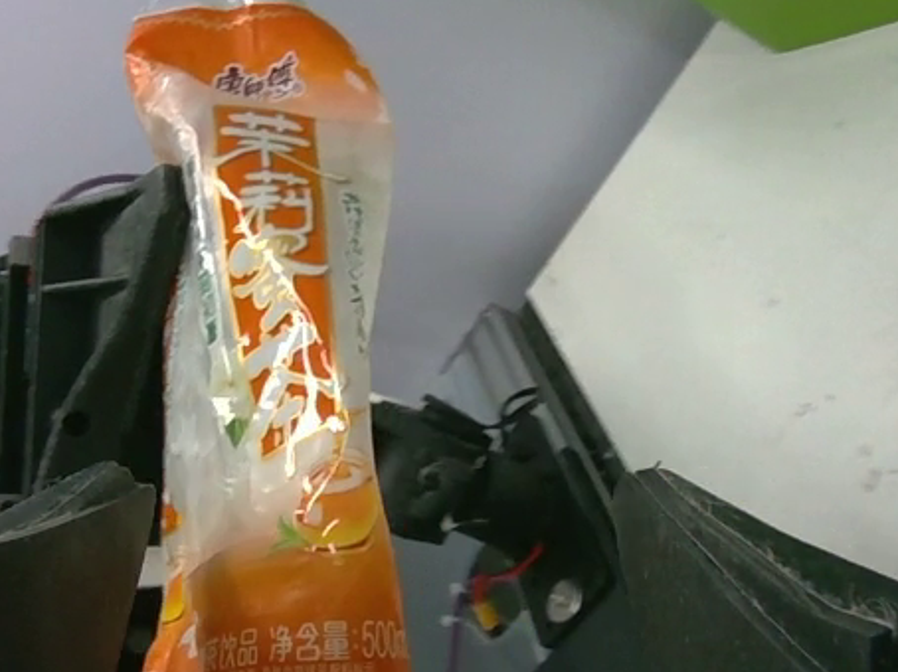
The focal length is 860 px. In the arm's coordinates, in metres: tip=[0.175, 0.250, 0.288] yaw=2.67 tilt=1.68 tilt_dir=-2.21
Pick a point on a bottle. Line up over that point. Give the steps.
Bottle: pixel (277, 659)
Spot straight below the gripper: (379, 477)
Gap right in the image ≈ -0.013 m
Gap up in the image ≈ -0.032 m
Image right, in the arm's axes = (cos(yaw), sin(yaw)) = (cos(2.67), sin(2.67)) = (-0.891, 0.454)
Image up, in the arm's axes = (-sin(yaw), cos(yaw)) = (-0.454, -0.891)
Move = gap right * image right + gap up * image up = -0.013 * (-0.891, 0.454) + (-0.032) * (-0.454, -0.891) = (0.026, 0.023) m
Target = tip + move = (0.175, 0.250) + (0.026, 0.023) = (0.201, 0.273) m
Distance to move = sqrt(0.026^2 + 0.023^2) = 0.035 m
Already lined up (within 0.02 m)? 0.035 >= 0.02, so no
